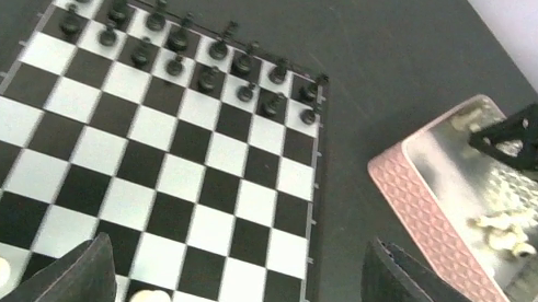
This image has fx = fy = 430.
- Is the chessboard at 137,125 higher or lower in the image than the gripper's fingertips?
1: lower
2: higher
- 2
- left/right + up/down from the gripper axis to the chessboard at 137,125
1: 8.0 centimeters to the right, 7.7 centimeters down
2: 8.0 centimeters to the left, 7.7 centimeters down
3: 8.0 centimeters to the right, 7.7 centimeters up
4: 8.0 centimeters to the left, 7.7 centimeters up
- 2
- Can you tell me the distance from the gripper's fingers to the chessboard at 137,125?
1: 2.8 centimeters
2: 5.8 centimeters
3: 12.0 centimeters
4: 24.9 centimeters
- 4
